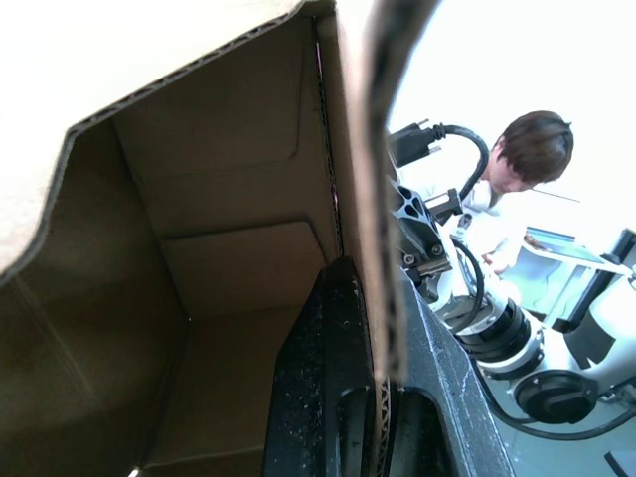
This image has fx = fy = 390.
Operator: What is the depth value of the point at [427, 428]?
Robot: 0.060 m
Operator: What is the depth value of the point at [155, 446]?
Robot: 0.130 m
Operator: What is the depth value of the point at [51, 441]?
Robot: 0.100 m
